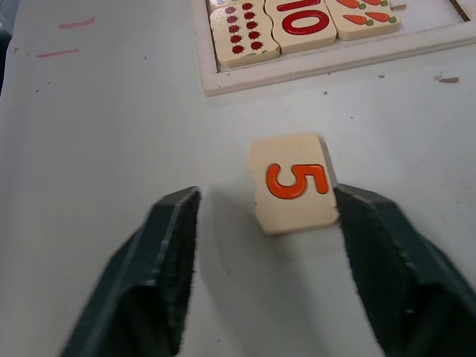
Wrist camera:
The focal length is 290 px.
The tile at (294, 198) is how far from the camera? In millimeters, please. 106
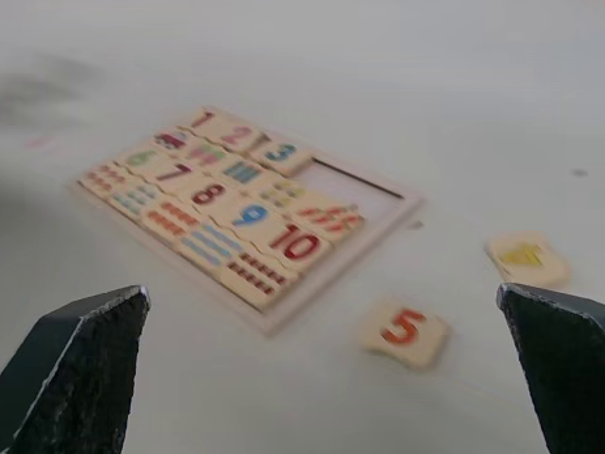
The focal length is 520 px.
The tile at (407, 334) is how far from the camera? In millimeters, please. 229
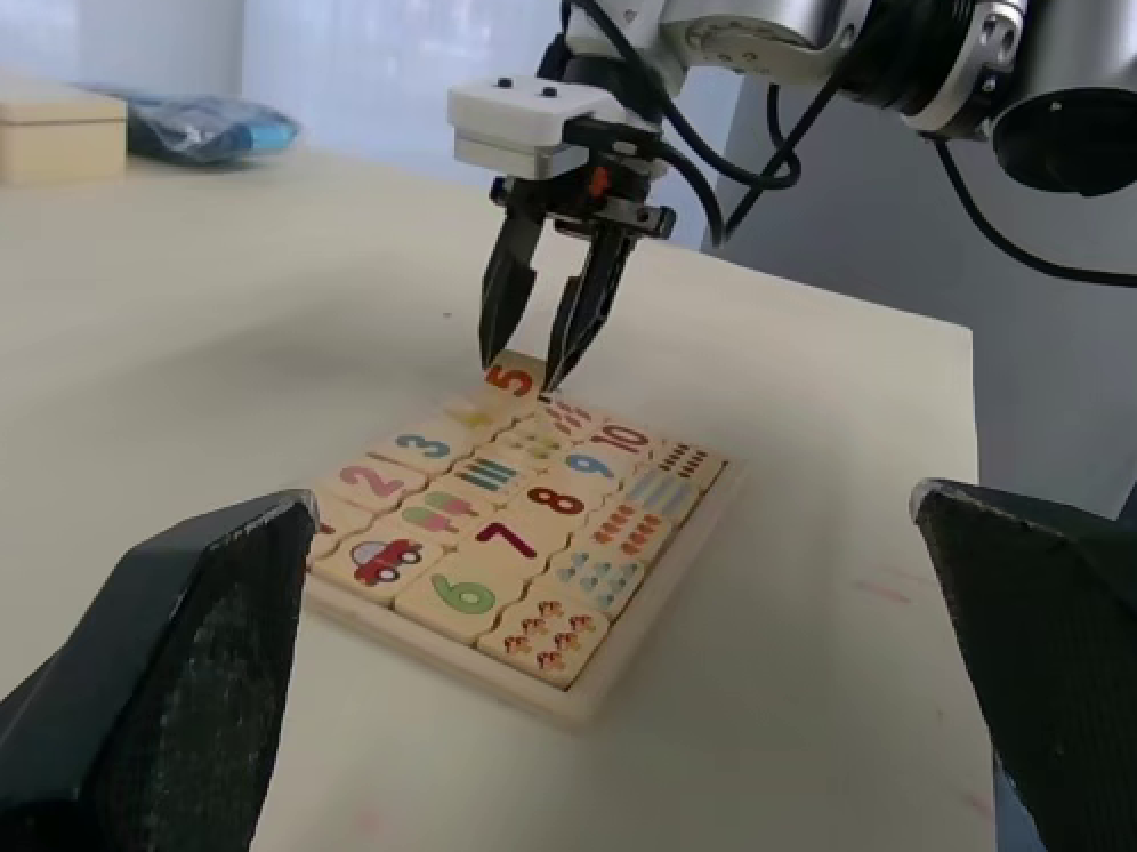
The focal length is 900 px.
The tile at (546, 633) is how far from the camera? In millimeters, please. 256
